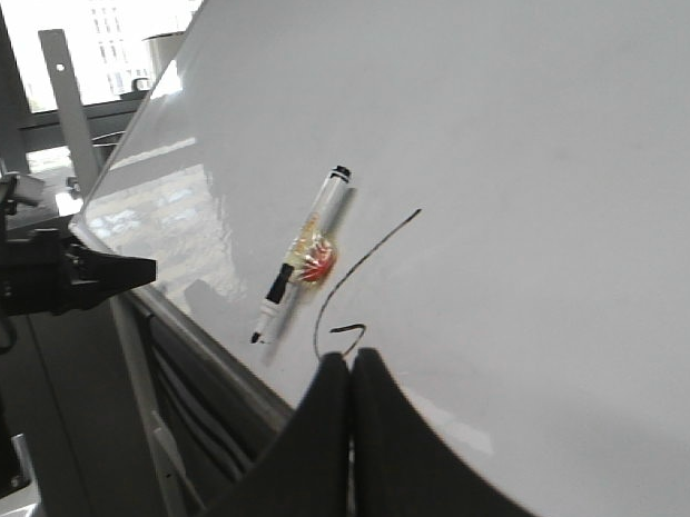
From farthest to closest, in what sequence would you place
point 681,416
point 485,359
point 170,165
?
point 170,165
point 485,359
point 681,416

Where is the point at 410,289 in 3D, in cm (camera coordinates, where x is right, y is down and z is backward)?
(4.0, 1.9, -33.3)

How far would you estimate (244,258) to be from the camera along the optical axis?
488 mm

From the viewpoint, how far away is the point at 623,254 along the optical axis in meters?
0.248

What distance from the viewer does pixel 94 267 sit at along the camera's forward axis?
18.37 inches

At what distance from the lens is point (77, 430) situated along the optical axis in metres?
1.095

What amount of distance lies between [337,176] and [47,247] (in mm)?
249

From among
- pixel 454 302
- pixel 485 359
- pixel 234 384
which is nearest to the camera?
pixel 485 359

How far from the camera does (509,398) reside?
0.261 metres

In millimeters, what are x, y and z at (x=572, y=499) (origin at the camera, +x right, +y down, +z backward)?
(93, 99, -227)

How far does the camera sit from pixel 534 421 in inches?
9.77

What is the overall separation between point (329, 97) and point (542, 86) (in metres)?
0.218

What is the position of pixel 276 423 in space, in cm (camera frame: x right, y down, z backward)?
(-4.4, 10.6, -35.6)

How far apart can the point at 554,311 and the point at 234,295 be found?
29.1cm

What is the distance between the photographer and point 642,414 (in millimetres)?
219

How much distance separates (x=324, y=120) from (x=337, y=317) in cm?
19.7

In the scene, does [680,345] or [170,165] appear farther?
[170,165]

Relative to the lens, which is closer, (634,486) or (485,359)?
(634,486)

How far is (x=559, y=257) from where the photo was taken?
0.270 m

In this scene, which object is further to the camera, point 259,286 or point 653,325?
point 259,286

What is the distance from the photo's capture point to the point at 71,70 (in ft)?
2.729

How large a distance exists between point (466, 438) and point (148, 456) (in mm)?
1070

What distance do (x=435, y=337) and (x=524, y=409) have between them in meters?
0.066
